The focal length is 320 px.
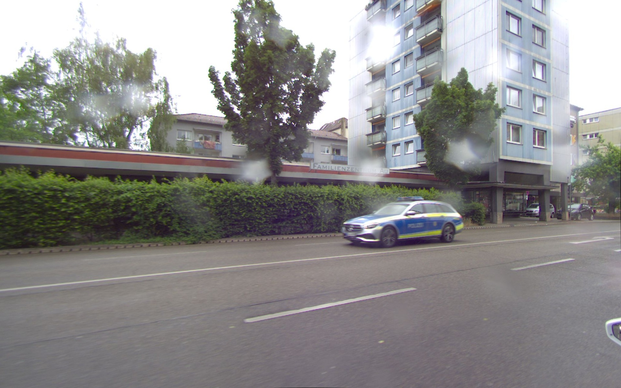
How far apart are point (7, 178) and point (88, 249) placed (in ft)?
10.8

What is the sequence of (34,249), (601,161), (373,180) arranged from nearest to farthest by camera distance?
1. (34,249)
2. (373,180)
3. (601,161)

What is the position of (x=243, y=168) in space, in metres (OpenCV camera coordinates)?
(-3.54, -1.36, 16.32)

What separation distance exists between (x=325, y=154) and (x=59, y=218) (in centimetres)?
4697

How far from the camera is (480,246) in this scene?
10000 millimetres

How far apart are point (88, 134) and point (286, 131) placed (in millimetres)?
20896

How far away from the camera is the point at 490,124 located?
20.2 meters

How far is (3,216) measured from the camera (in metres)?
9.72

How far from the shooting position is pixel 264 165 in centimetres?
1670

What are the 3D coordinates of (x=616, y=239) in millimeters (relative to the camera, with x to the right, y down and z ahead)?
(11472, 1567, 12026)

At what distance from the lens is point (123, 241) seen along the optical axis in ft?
36.6

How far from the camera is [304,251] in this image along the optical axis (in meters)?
8.97

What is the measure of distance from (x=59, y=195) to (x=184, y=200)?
3.85 meters

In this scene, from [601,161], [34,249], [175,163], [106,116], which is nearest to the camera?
[34,249]

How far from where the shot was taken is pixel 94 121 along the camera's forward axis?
27599 millimetres

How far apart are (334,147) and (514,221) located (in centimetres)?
4067

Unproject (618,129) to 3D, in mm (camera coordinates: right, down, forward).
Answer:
(56867, -11948, 59255)

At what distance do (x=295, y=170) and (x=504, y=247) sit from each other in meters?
10.9

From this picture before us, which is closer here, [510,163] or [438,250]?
[438,250]

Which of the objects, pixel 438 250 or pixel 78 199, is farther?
pixel 78 199

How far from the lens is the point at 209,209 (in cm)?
1300

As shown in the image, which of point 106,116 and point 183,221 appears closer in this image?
point 183,221

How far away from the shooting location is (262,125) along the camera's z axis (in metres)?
17.7
